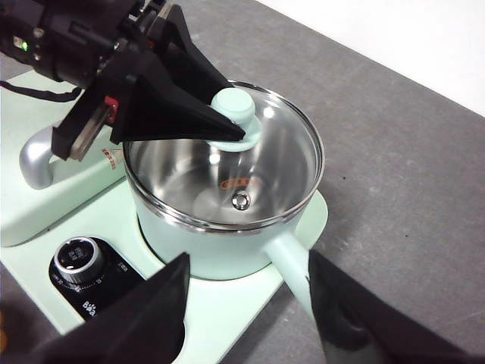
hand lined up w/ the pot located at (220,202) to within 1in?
No
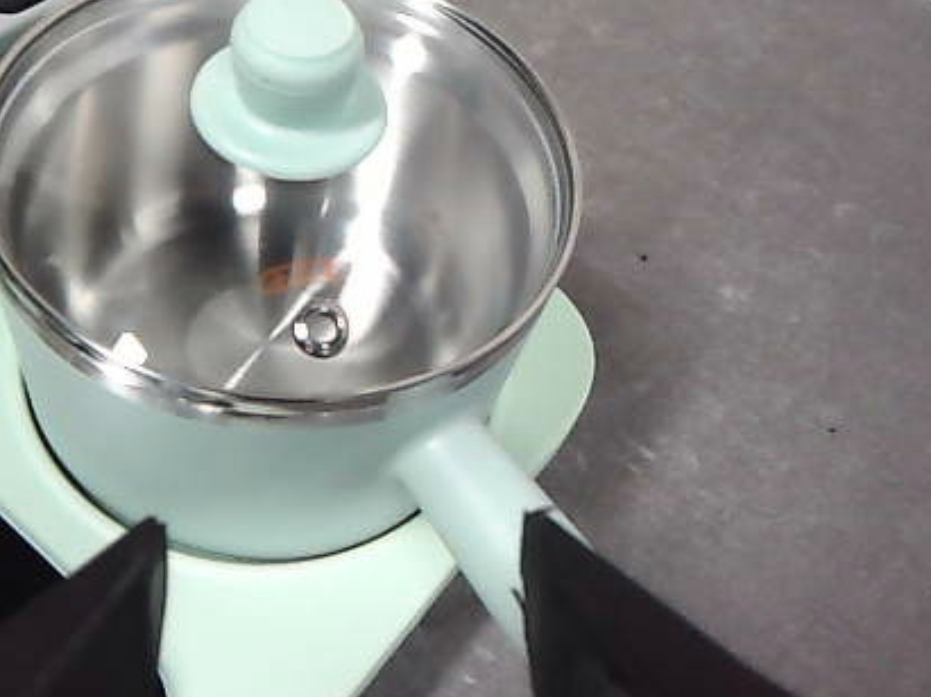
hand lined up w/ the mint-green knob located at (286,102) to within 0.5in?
No
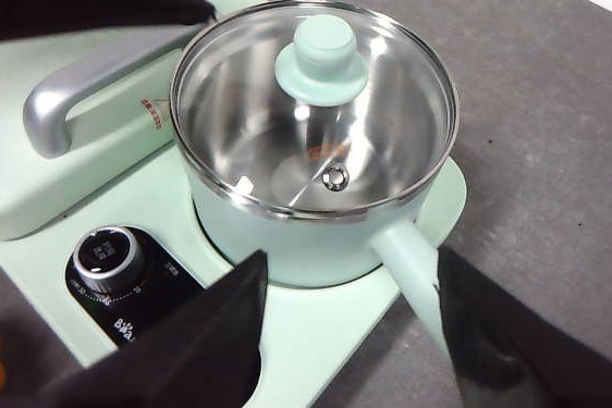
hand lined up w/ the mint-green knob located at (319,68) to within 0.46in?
No
